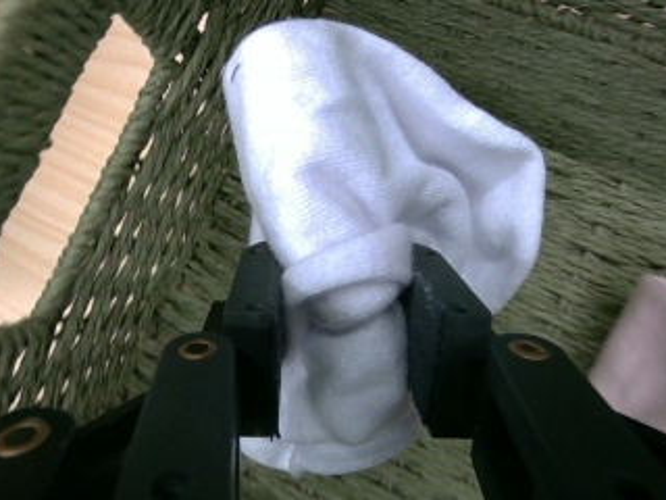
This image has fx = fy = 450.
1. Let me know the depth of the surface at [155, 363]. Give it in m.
0.179 metres from the camera.
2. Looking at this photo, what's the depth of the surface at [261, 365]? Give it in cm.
7.6 centimetres or so.
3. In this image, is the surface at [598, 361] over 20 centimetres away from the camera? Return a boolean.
false
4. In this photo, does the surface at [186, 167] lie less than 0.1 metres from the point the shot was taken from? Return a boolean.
false
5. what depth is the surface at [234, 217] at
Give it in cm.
It's about 17.9 centimetres away.
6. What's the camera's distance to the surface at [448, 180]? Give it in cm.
I'd estimate 11.2 centimetres.
